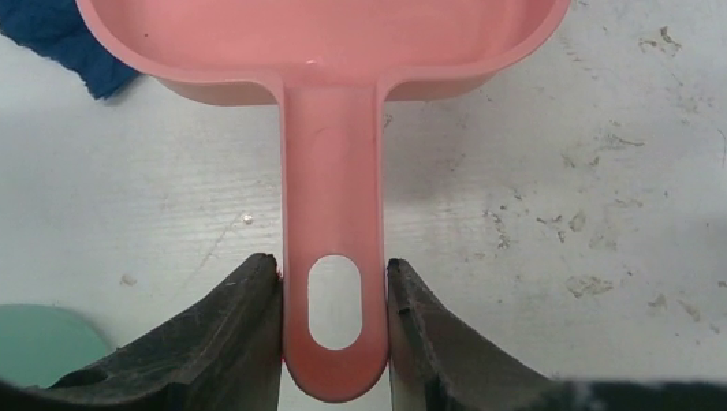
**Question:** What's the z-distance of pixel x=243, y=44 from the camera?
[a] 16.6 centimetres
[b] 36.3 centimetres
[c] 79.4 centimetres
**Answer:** a

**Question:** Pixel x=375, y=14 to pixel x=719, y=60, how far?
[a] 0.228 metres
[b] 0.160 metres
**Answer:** a

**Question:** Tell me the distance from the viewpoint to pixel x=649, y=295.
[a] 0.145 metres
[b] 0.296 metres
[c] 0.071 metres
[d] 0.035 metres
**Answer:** b

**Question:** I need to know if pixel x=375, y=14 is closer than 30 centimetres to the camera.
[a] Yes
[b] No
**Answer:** a

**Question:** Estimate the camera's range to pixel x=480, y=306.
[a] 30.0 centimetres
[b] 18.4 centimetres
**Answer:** a

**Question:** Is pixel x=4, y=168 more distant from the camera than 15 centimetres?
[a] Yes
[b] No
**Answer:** a

